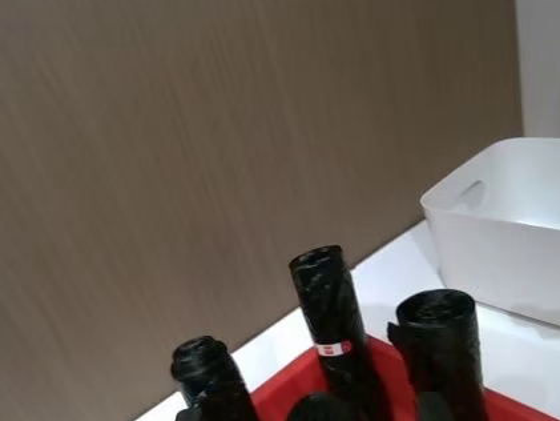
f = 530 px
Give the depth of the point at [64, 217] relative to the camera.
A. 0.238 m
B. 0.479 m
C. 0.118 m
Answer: B
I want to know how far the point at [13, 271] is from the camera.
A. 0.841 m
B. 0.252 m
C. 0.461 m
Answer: C
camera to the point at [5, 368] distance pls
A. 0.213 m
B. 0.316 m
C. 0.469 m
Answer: C
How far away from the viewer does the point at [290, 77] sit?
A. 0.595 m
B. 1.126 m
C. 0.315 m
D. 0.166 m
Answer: A
